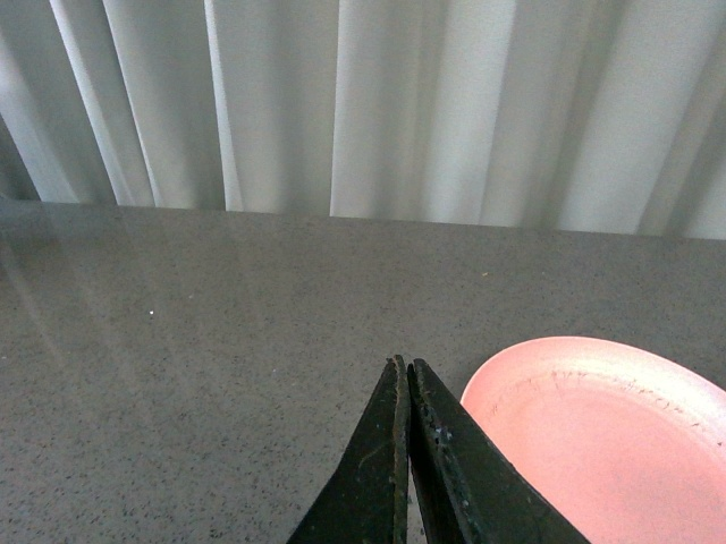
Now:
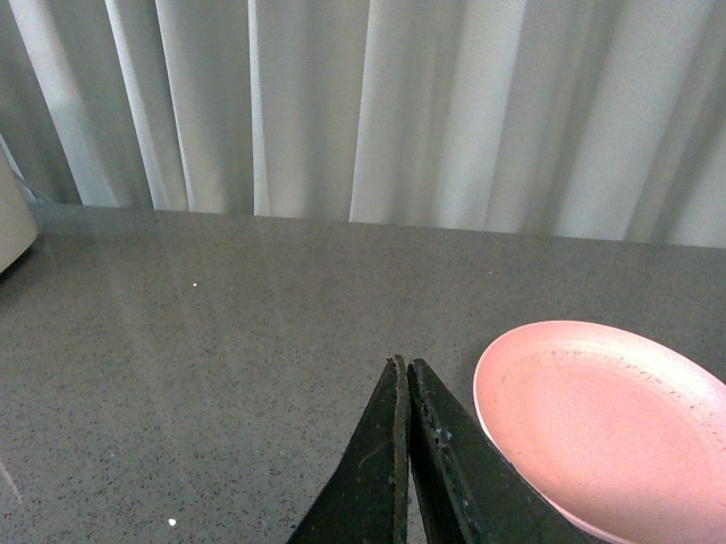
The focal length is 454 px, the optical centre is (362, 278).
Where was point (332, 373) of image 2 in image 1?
[296, 402]
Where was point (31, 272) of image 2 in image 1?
out of view
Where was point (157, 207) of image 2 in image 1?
[119, 202]
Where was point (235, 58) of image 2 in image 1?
[194, 34]
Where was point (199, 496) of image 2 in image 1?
out of view
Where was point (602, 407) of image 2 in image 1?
[612, 444]
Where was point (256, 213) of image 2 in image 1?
[228, 208]
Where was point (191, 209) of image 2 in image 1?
[157, 203]
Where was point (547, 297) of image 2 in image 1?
[548, 303]
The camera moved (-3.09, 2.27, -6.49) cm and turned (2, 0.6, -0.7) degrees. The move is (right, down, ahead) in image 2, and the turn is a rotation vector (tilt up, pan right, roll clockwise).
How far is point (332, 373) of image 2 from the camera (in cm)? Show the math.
In image 1: (296, 402)
Lens distortion: small
With the camera's turn undone = (296, 402) rotated by (-2, -0.6, 0.7) degrees = (289, 419)
Parallax in y = 419 - 373 = 46 px
Pixels from centre = 419 - 278 = 141 px
Depth = (focal length * move down - pixels from centre * move ahead) / parallax = (454 * 2.27 - 141 * (-6.49)) / 46 = (1030.58 - (-915.09)) / 46 = 1945.67 / 46 = 42.3 cm
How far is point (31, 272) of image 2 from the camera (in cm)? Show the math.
In image 1: out of view, so can't triangulate
Depth by eye ≈ 58.3 cm
